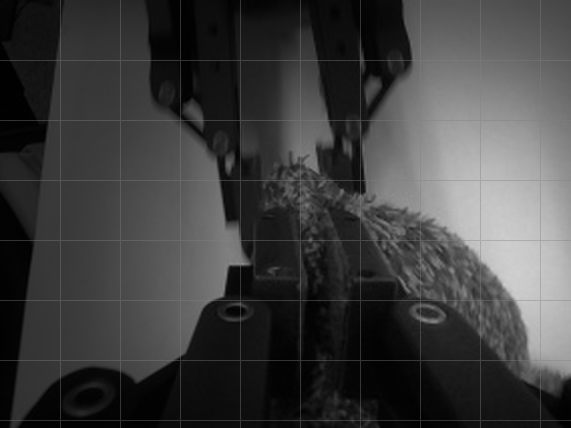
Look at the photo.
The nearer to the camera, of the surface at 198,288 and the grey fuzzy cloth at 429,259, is the grey fuzzy cloth at 429,259.
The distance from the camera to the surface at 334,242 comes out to 3.5 inches.
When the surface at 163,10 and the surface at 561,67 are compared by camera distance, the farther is the surface at 561,67.
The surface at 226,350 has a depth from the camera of 2.4 inches.
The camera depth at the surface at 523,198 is 7.8 inches.
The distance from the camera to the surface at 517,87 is 8.6 inches.
